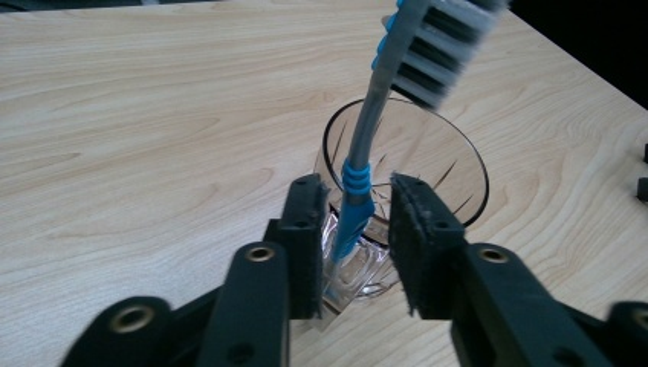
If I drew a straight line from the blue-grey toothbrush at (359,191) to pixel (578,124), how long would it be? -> 42.3 centimetres
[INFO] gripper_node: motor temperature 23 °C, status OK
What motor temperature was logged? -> 23 °C
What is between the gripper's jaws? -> It is a grey and blue toothbrush.
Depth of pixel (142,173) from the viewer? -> 22.6 centimetres
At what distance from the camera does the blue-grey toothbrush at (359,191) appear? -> 8.3 centimetres
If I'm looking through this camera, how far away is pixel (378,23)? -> 41.9 centimetres
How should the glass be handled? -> Hold it gently and keep it upright, since it could tip or break.
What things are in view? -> A toothbrush, a clear glass, a wooden table and a black gripper.
